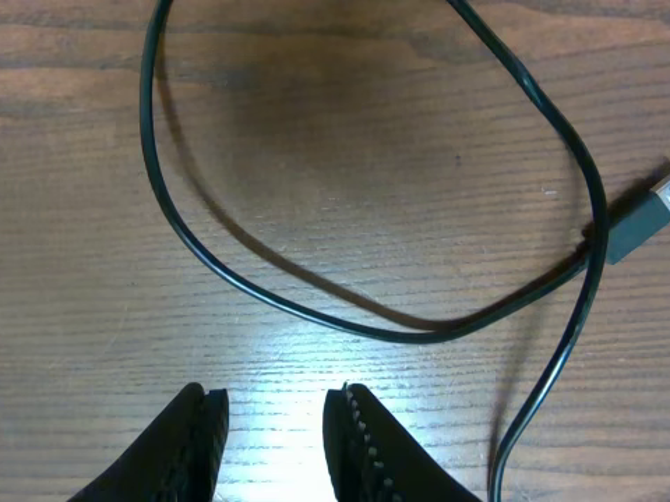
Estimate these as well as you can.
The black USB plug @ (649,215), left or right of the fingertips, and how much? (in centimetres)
14.1 to the right

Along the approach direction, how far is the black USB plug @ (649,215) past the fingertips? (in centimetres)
8.7

